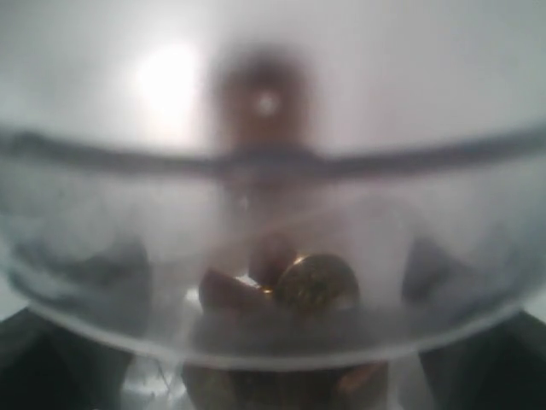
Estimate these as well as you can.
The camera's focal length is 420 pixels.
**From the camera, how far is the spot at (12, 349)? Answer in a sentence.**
I'd estimate 3 in.

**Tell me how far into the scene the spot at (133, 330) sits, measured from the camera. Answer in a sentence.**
It's about 4 in away.

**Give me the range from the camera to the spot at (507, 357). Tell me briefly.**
Depth: 3 in.

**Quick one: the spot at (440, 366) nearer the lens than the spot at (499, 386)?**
Nope

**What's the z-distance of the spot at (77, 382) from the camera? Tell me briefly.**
Somewhere near 3 in.

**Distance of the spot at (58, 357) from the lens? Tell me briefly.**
3 in from the camera.

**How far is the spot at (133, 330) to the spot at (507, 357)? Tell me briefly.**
Around 3 in, point to point.

